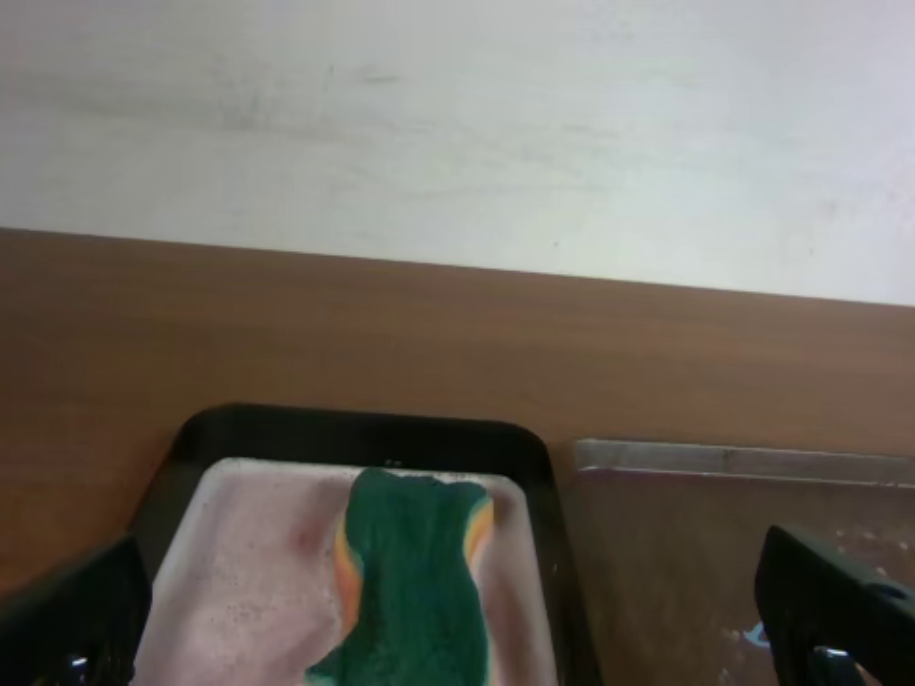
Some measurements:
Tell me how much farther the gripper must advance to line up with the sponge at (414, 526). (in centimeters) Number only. 14.4
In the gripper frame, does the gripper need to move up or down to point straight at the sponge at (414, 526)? down
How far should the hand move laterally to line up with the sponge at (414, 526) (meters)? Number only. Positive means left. +0.019
